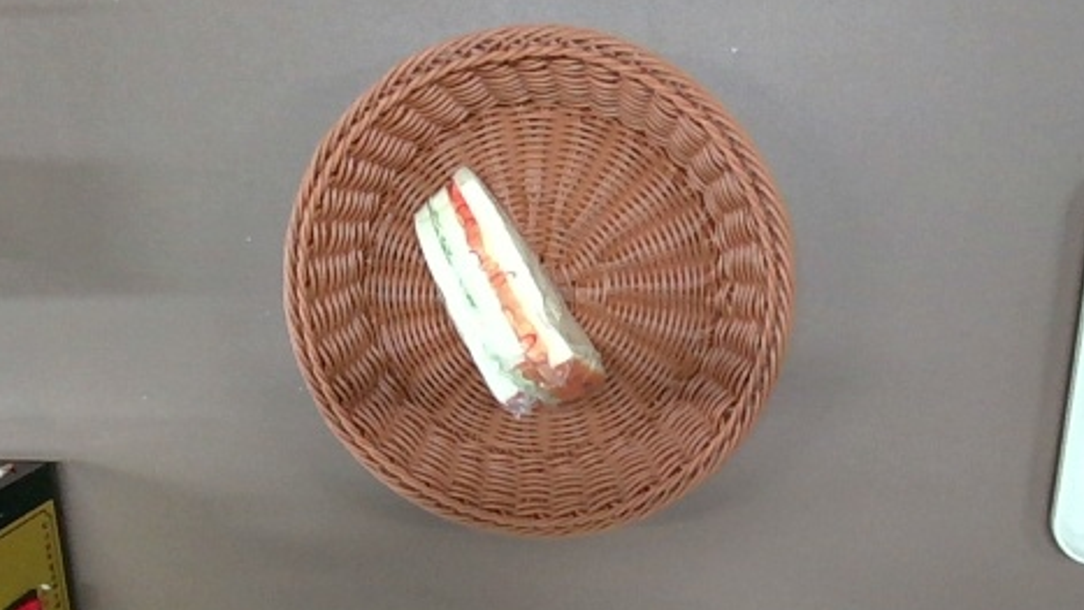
**Question:** In the real world, how wide is the basket seen at (713, 144)? Measure in centimetres.
**Answer:** ~29.4 cm.

